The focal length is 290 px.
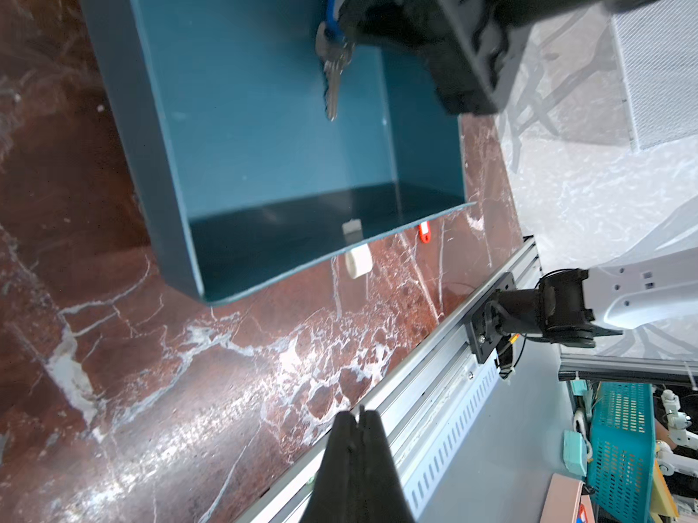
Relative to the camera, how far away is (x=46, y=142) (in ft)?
0.493

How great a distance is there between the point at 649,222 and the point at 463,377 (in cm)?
51.0

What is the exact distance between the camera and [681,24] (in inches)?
17.99

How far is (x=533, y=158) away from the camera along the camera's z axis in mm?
648

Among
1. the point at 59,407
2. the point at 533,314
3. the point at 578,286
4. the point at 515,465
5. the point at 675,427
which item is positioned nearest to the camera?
the point at 59,407

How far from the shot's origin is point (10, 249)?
0.138m

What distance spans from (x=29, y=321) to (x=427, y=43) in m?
0.206

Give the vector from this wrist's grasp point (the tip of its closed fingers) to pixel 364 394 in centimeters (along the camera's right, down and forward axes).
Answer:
(1.1, 6.4, 17.3)

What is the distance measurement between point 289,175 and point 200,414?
14.4cm

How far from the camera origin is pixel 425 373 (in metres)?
0.333

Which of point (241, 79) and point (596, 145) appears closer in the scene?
point (241, 79)

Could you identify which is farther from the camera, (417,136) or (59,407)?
(417,136)

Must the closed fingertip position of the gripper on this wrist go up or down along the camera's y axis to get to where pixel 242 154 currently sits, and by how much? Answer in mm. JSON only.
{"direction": "up", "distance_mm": 104}

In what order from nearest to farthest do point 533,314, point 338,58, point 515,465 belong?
point 338,58, point 533,314, point 515,465

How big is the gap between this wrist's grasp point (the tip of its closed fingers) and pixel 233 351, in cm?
12.9

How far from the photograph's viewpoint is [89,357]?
150 millimetres

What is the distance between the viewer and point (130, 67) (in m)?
0.096

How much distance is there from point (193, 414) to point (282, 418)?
61mm

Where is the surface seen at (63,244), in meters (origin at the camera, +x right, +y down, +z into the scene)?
(-0.141, -0.008, 0.150)

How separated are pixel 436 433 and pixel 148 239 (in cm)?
32.7

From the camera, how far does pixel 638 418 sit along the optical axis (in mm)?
694

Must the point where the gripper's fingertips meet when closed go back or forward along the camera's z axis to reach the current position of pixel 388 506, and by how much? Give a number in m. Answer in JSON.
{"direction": "back", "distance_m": 0.036}

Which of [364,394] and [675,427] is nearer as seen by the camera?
[364,394]

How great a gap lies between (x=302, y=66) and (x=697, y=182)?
28.06 inches

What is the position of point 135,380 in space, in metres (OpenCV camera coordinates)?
(-0.114, 0.060, 0.161)

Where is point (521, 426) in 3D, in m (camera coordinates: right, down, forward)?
(0.295, 0.265, 0.492)

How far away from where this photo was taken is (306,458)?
0.221 m
